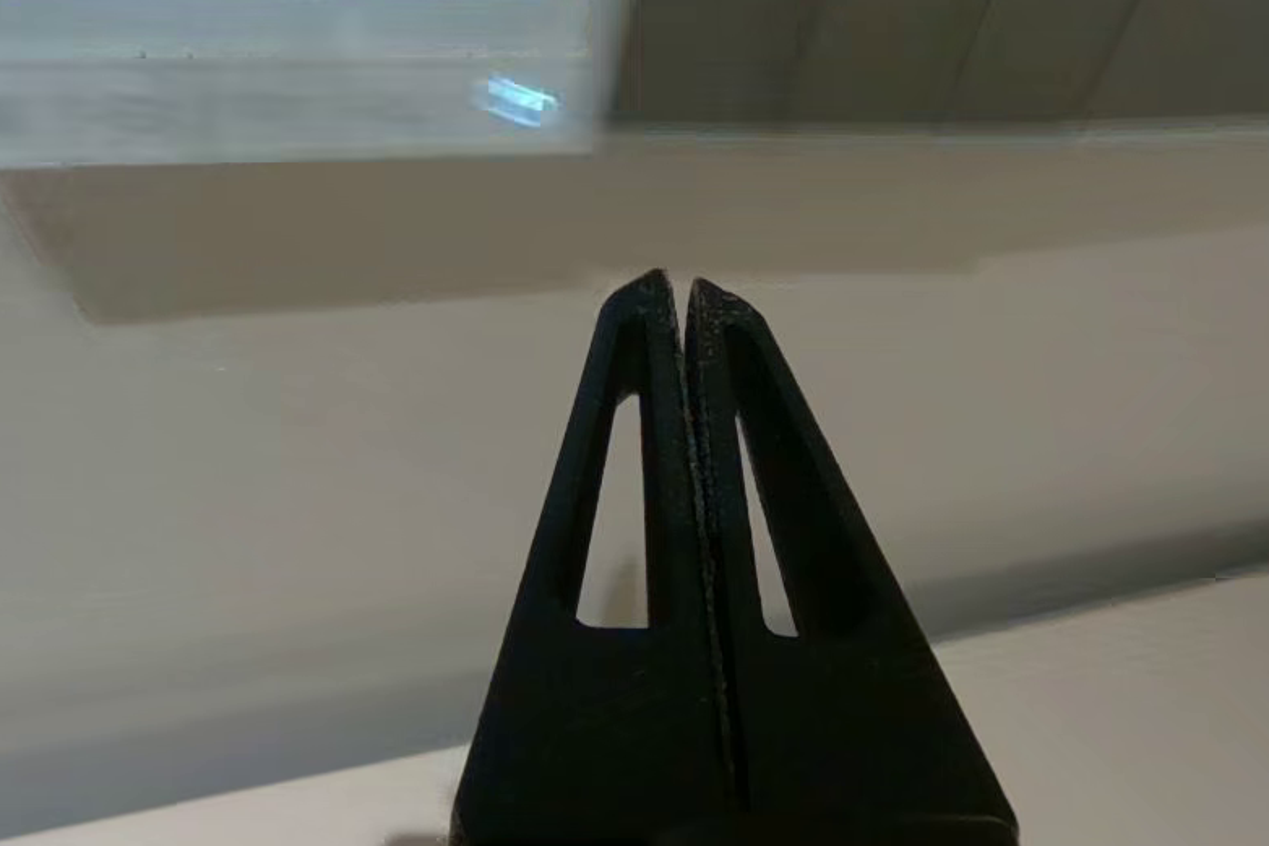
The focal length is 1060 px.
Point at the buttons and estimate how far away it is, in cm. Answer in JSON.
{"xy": [518, 101], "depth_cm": 14.7}
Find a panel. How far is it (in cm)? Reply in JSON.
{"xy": [236, 23], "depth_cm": 12.8}
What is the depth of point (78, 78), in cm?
12.6
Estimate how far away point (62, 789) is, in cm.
26.9
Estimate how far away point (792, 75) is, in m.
0.159
